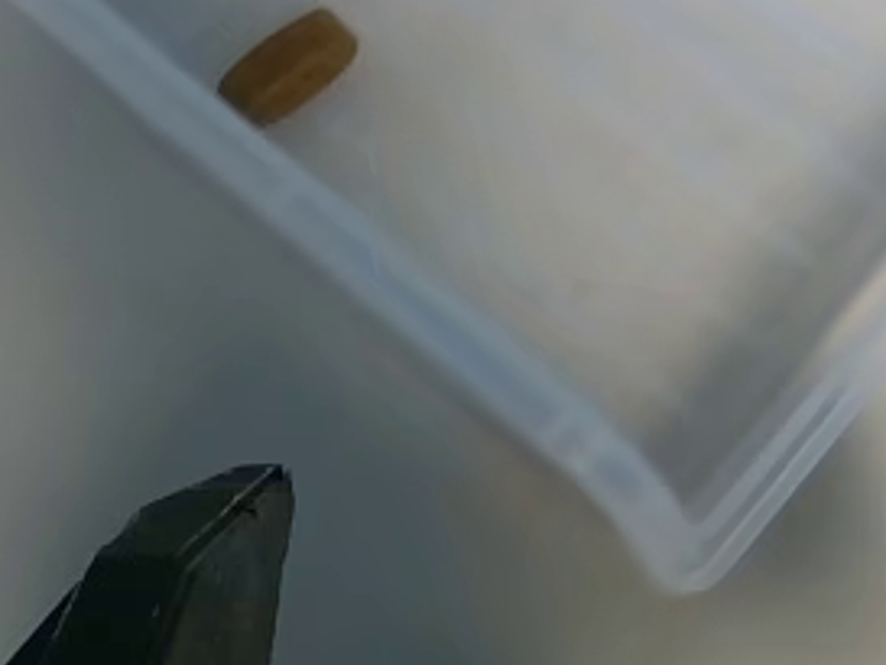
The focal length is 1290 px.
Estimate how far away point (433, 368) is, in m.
0.160
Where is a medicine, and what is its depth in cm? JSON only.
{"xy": [306, 53], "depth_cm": 16.6}
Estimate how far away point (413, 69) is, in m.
0.171
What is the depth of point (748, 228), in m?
0.165
